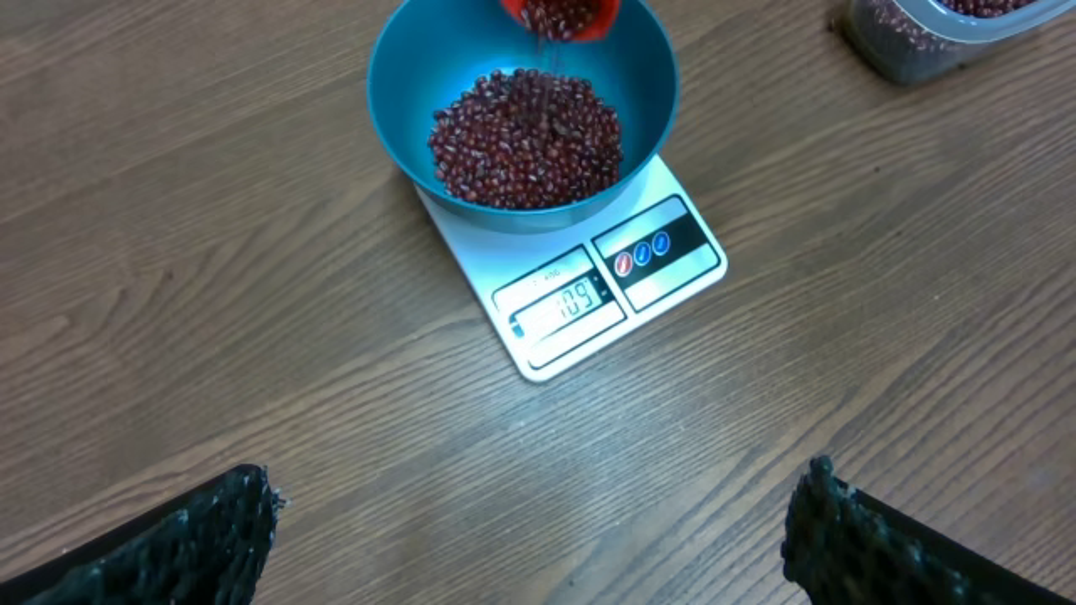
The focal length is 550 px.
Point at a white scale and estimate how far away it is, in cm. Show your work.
Pixel: (574, 284)
Opposite edges: (475, 290), (675, 176)
Size in the image = √((675 − 475)² + (290 − 176)²) = 230 px
Physical size ≈ 15.3 cm
Distance = focal length × physical size ÷ size in the image = 550 × 15.3 ÷ 230 = 36.6 cm
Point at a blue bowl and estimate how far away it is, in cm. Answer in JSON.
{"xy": [449, 41], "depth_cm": 34.2}
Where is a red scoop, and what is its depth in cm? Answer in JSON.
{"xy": [592, 34], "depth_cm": 26.9}
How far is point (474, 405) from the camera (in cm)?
34.1
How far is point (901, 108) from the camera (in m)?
0.41
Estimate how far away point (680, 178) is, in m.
0.39
